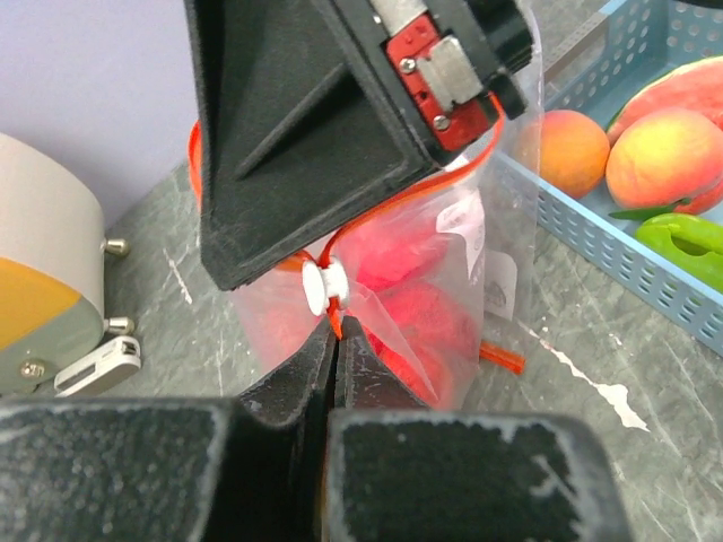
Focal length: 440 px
* **Euclidean distance the spot at pixel x=72, y=145 to the spot at pixel x=563, y=304 (millimeters):** 572
* **Euclidean distance the spot at pixel x=129, y=359 to the spot at pixel x=599, y=365 (millimeters):** 446
* **Euclidean distance the spot at pixel x=454, y=466 to the spot at pixel x=156, y=215 (millimeters):** 634
* **depth reading for the spot at pixel x=72, y=145 (millimeters):** 533
* **depth diff the spot at pixel x=563, y=304 - the spot at pixel x=454, y=466 (millimeters):** 309
* **closer to viewer the spot at pixel x=156, y=215 vs the spot at pixel x=129, y=359:** spot at pixel x=129, y=359
* **the spot at pixel x=599, y=365 camera range (millimeters):** 314
* **the spot at pixel x=478, y=470 camera depth (millimeters):** 32
